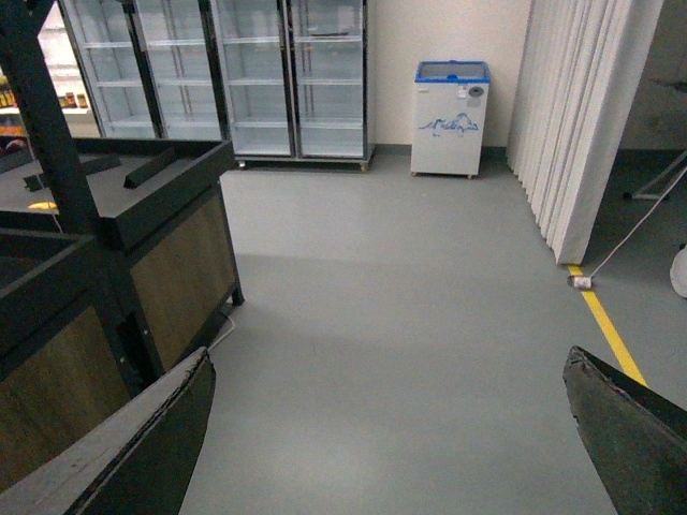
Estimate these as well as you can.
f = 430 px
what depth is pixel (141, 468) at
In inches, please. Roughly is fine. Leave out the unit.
3
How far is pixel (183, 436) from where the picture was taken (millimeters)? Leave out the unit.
84
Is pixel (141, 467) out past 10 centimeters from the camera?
No.
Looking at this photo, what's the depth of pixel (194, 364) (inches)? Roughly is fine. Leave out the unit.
4
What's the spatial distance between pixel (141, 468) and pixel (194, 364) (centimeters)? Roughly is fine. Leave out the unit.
2
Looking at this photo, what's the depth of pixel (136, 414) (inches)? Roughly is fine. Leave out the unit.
3
